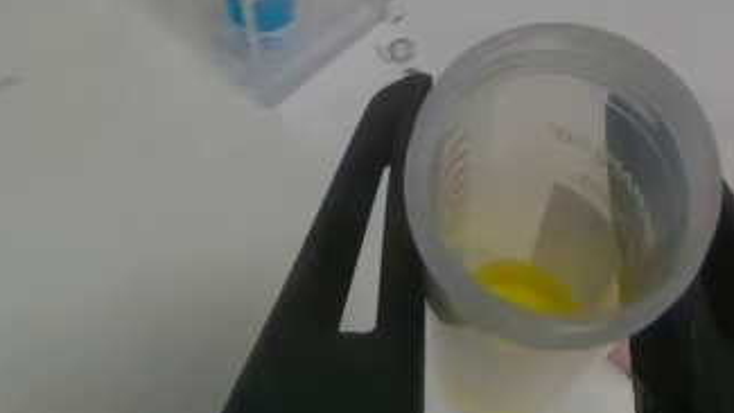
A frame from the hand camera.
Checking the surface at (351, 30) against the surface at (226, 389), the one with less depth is the surface at (226, 389).
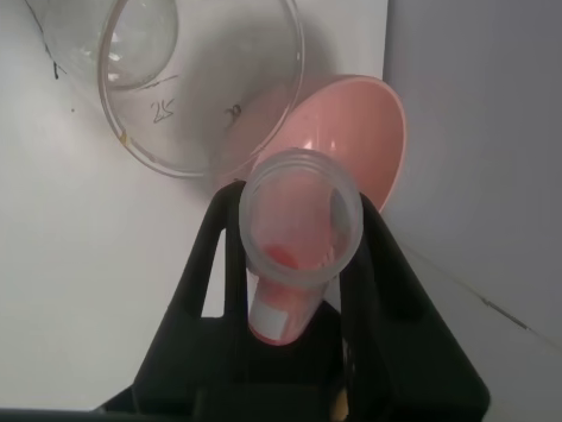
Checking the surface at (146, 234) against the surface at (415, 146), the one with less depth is the surface at (146, 234).
